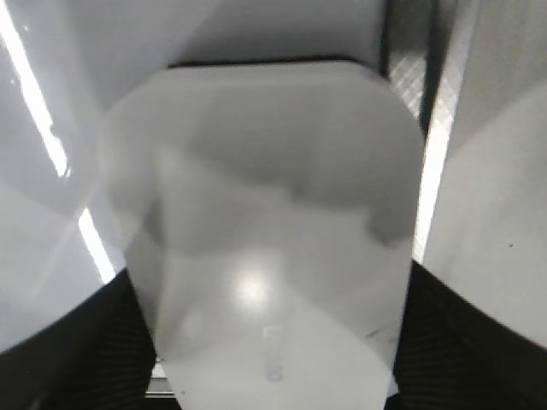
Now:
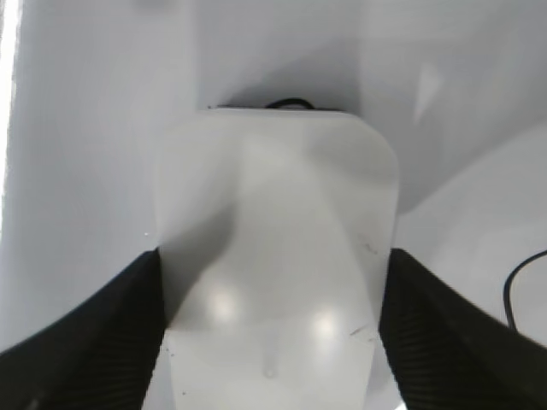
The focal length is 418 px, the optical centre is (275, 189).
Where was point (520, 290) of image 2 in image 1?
out of view
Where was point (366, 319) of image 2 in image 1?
moved
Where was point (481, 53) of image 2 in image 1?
out of view
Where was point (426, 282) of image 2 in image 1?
on the gripper
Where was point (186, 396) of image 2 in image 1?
moved
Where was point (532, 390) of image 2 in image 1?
on the gripper
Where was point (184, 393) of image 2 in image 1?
moved
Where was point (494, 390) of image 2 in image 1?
on the gripper
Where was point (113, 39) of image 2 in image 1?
out of view
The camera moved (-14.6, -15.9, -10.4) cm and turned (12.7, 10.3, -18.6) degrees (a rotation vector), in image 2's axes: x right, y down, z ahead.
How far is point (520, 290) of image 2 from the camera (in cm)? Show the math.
Match in image 1: out of view, so can't triangulate
Estimated depth ≈ 16.2 cm
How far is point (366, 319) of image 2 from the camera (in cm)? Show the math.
Match in image 1: it moved, so can't triangulate
Estimated depth ≈ 11.4 cm
